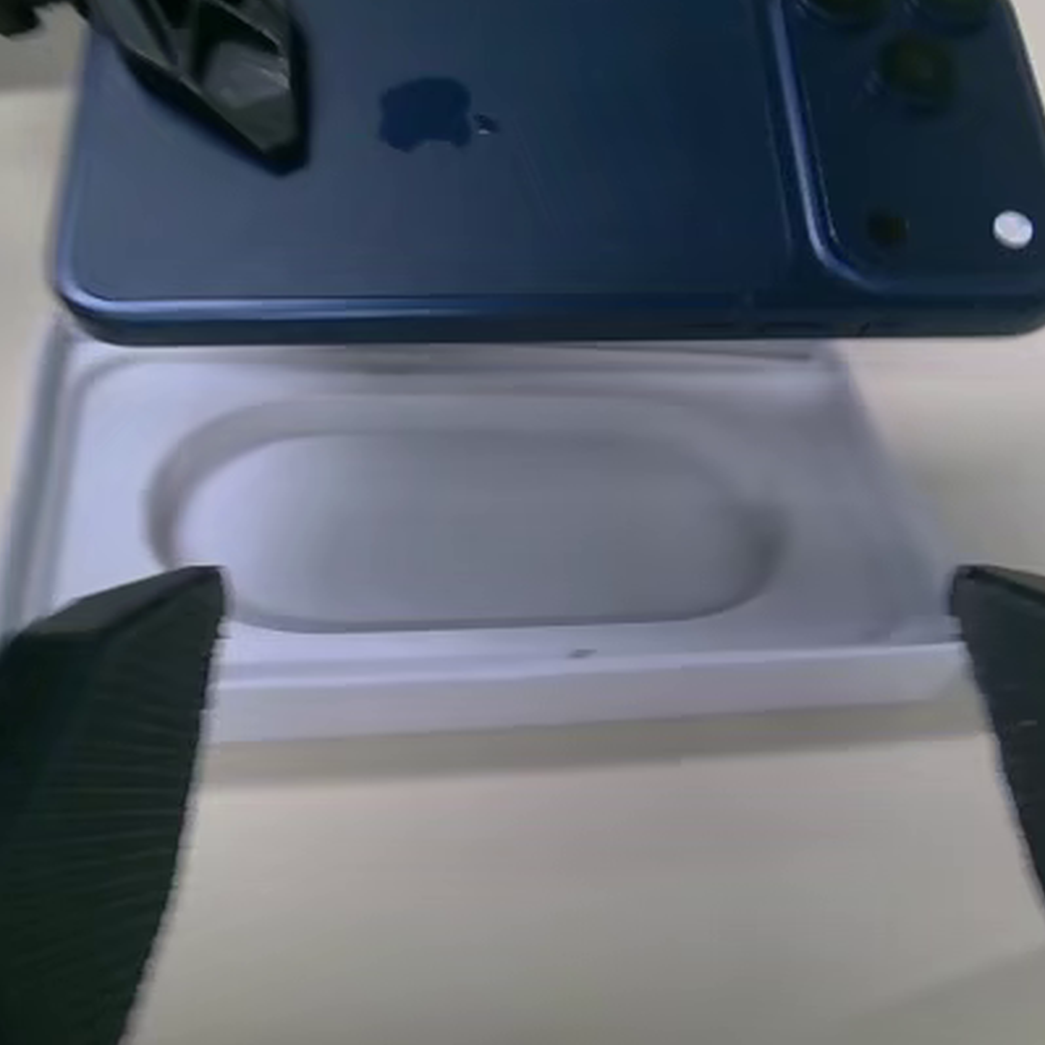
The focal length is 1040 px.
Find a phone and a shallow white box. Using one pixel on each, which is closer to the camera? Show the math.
Phone: at (627, 145), depth ≈ 16.1 cm
Shallow white box: at (464, 538), depth ≈ 20.9 cm
Compare the depths: 16.1 < 20.9
Closer: phone
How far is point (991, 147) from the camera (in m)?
0.165
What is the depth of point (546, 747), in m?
0.181
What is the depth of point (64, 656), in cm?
7.4
